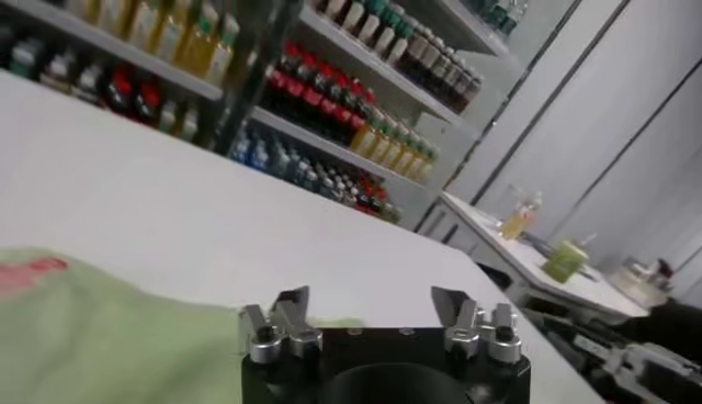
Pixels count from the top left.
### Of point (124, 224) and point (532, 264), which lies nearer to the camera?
Point (124, 224)

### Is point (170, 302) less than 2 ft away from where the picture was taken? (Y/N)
Y

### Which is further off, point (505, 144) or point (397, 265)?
Point (505, 144)

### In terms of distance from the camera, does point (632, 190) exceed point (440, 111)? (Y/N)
Y

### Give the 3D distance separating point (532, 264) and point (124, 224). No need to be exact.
4 ft

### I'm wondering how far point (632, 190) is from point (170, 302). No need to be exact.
13 ft

